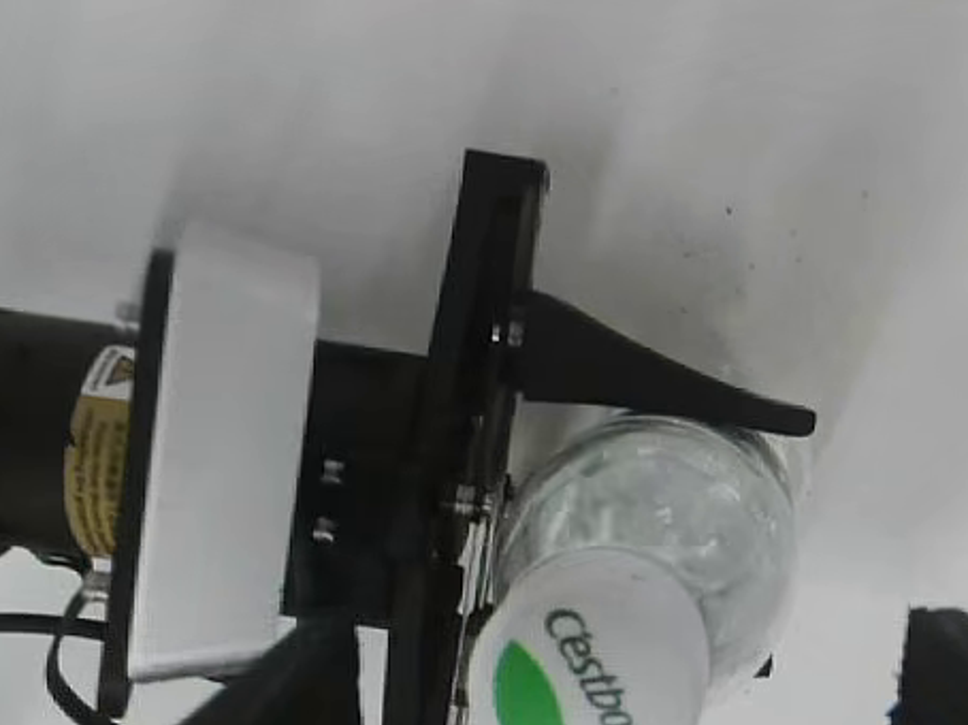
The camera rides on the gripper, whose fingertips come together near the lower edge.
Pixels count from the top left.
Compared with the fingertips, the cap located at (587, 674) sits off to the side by 0.2 in left.
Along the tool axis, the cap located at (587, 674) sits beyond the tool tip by 0.5 in.
